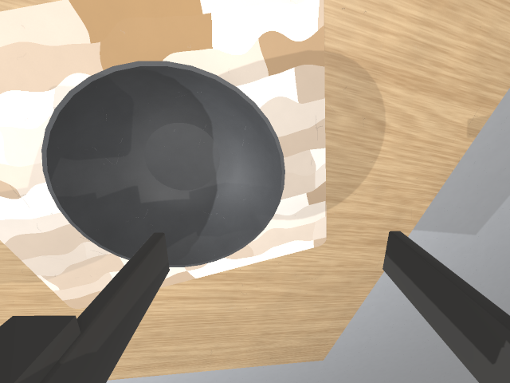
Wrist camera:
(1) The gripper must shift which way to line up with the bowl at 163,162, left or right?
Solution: left
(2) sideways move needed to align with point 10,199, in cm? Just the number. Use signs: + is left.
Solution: +27.2
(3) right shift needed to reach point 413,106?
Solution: yep
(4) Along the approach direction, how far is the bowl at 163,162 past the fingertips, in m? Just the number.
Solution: 0.148
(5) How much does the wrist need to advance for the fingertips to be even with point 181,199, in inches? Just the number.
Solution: 6.2
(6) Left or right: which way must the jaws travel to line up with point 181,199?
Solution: left
